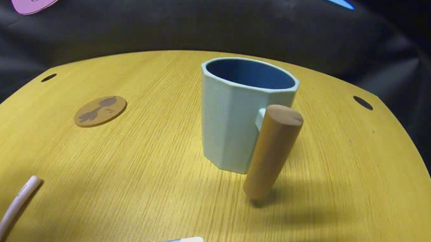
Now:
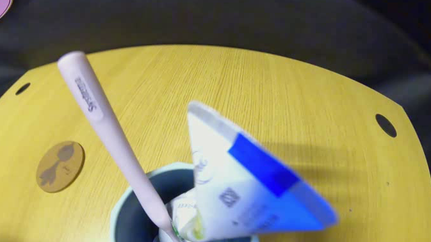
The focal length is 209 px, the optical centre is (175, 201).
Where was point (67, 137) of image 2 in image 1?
[109, 93]
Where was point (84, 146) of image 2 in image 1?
[126, 98]
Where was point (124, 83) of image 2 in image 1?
[155, 68]
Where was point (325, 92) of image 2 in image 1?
[310, 81]
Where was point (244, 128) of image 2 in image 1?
hidden
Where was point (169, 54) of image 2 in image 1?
[188, 55]
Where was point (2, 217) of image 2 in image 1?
[24, 155]
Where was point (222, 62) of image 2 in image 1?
hidden
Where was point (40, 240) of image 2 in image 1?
[70, 162]
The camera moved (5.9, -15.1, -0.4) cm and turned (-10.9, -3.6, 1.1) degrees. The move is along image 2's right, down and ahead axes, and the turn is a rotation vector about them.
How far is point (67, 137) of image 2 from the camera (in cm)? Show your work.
In image 1: (109, 93)
Lens distortion: too large to triangulate
Depth: about 27.0 cm
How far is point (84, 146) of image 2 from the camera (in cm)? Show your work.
In image 1: (126, 98)
Lens distortion: too large to triangulate
Depth: about 25.8 cm
